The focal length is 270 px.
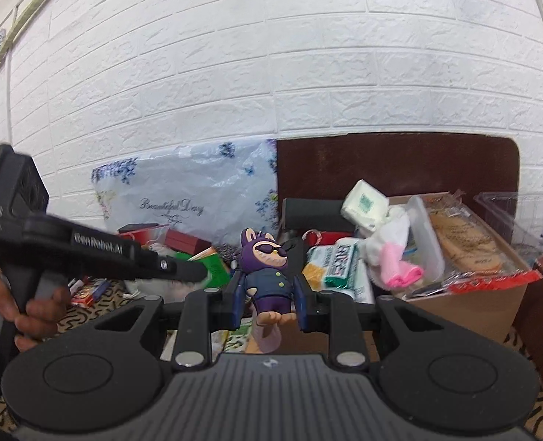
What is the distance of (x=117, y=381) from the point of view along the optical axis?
0.044 m

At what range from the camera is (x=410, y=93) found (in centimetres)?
42.0

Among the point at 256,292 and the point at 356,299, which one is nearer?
the point at 256,292

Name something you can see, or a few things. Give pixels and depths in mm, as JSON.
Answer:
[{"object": "white packet", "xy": [364, 204], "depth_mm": 353}, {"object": "white brick wall", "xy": [270, 66], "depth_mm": 456}, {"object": "cardboard box", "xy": [473, 312], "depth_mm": 209}, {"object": "flowered plastic bag", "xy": [182, 201], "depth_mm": 557}]

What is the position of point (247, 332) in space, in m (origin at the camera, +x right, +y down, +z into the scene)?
(-0.033, 0.154, 0.354)

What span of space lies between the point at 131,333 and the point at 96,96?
0.712 meters

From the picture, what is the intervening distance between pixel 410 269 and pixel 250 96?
1.347 feet

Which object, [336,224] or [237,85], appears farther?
[237,85]

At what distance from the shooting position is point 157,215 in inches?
23.17

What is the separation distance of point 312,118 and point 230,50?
21.2cm

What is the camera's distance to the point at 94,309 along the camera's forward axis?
433mm

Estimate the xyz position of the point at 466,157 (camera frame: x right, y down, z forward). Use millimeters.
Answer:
(351, -112, 392)

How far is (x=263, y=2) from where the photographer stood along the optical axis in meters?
0.408

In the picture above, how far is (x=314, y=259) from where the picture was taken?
285mm

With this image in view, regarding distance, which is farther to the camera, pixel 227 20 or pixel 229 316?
pixel 227 20

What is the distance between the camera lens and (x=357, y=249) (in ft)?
0.912

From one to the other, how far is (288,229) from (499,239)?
0.949ft

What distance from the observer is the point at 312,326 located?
9.3 cm
